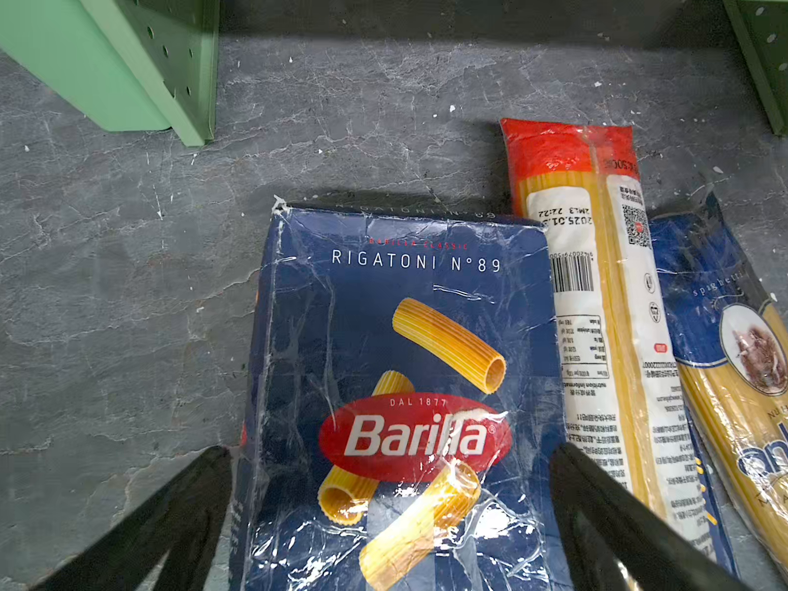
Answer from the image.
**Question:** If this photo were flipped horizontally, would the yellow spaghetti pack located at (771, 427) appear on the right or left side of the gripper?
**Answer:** left

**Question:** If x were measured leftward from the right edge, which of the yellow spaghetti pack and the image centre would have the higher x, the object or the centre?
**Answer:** the centre

